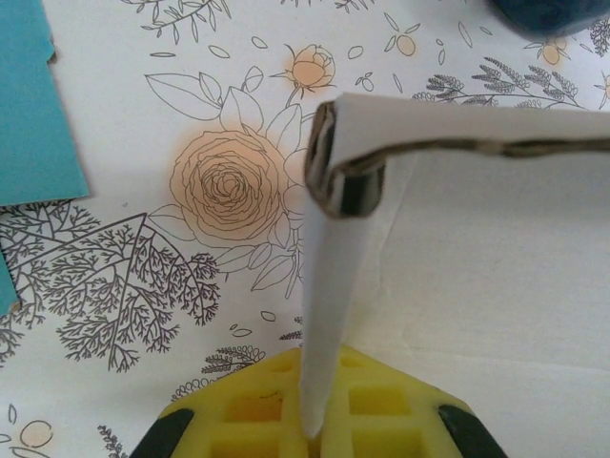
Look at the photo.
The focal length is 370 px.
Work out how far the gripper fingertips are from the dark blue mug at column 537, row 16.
185 millimeters

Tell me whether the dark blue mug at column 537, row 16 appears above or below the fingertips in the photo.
above

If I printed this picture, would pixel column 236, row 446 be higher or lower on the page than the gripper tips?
lower

